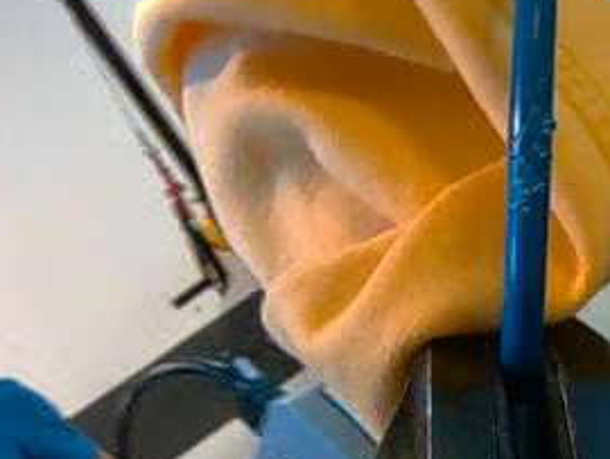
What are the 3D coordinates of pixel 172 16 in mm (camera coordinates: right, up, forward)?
(-16, 27, 118)

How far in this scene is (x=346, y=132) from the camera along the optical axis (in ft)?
0.359

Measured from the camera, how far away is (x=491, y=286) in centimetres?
8.6

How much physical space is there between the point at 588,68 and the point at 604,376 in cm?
3.6

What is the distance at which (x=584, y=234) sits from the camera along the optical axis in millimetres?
91

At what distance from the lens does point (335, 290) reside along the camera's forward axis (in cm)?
10.6

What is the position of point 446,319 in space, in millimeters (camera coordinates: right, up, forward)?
(14, -9, 88)

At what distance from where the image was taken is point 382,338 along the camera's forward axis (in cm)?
9.3

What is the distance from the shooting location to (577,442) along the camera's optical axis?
0.073m

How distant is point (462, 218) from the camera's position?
0.291 feet

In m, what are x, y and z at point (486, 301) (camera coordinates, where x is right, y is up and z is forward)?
(0.018, -0.007, 0.086)

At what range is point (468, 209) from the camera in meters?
0.089

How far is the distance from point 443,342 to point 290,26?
0.144ft

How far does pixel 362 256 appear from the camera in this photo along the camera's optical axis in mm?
104
